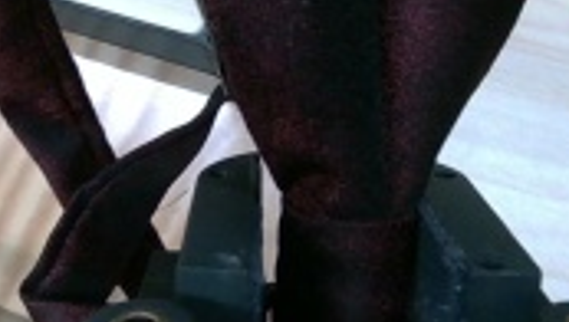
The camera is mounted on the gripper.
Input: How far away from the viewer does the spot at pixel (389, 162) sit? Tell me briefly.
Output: Close to 3.6 inches.
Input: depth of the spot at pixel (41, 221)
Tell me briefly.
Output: Looks like 8.2 inches.
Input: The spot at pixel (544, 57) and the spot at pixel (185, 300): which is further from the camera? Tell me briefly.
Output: The spot at pixel (544, 57) is more distant.
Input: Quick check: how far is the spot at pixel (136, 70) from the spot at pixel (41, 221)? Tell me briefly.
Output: Approximately 2.1 inches.
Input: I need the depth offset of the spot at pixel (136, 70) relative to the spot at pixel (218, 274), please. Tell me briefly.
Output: The spot at pixel (136, 70) is 5.7 inches farther back.
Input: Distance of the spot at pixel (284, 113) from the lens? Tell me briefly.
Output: Estimated at 3.5 inches.
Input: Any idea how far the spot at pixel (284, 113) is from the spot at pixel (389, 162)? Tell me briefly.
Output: They're about 0.6 inches apart.
